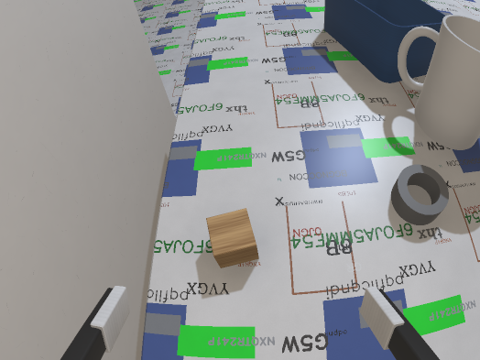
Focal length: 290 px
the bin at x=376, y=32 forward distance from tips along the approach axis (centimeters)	20.3
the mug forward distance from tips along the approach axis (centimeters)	9.7
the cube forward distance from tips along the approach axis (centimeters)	8.2
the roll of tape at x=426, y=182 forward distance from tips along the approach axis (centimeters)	10.9
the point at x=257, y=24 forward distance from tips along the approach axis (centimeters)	36.8
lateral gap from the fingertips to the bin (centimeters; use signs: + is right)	16.3
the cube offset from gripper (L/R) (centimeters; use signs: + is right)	-0.6
